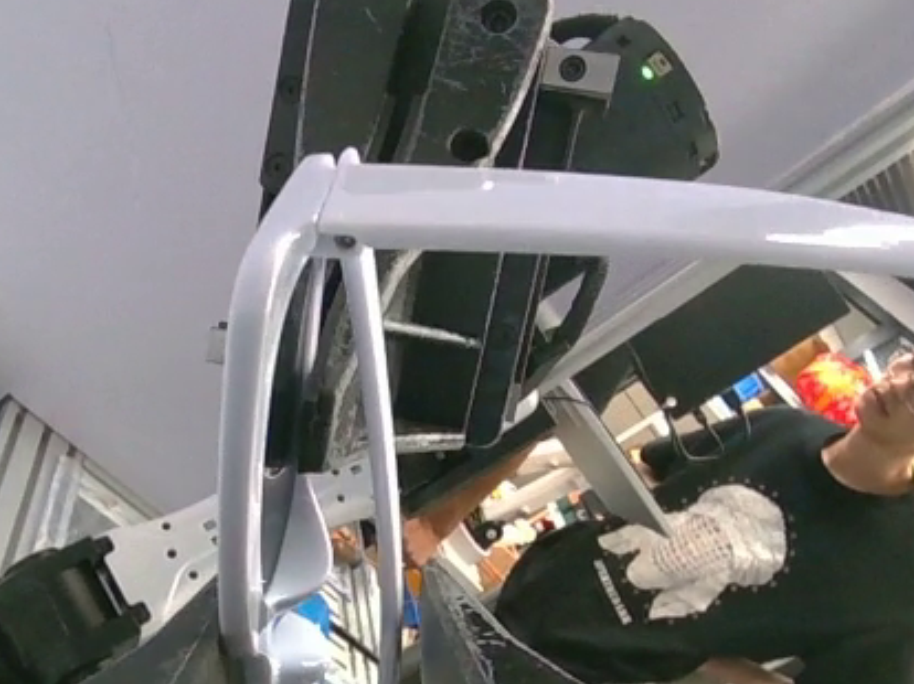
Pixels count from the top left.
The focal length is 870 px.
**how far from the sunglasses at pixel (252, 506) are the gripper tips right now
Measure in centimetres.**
3.8 centimetres.

